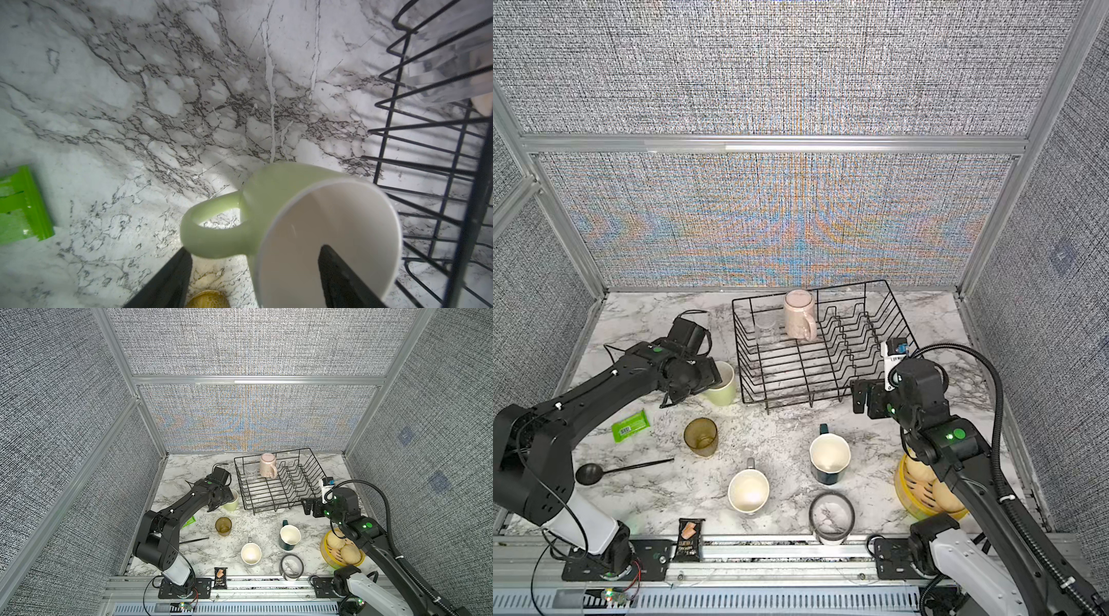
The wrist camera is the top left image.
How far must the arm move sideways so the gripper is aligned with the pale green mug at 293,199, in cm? Right: 1.8 cm
